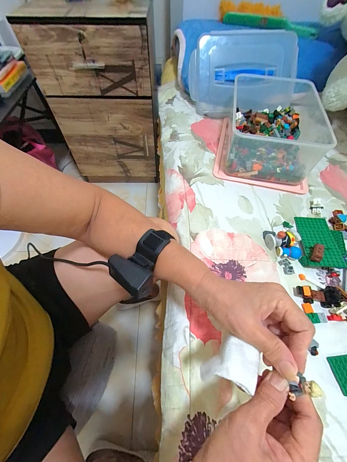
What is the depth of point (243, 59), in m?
0.63
